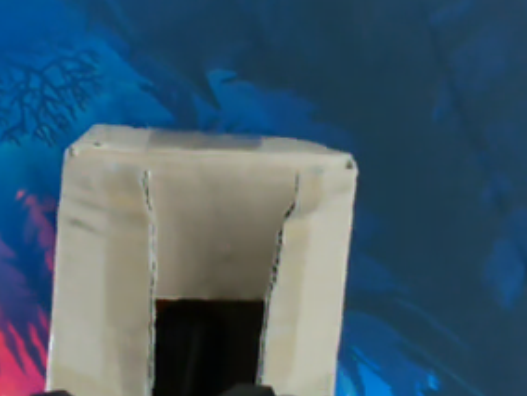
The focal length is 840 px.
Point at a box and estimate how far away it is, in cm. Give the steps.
Position in the image: (205, 218)
Edge pixels: (56, 270), (344, 291)
Span in the image = √((344 − 56)² + (291 − 270)²) = 289 px
Physical span ≈ 10.9 cm
Distance = focal length × physical span ÷ span in the image = 840 × 10.9 ÷ 289 = 31.7 cm
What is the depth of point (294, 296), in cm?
30.4
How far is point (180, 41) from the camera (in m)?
0.44
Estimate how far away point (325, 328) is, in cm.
31.4
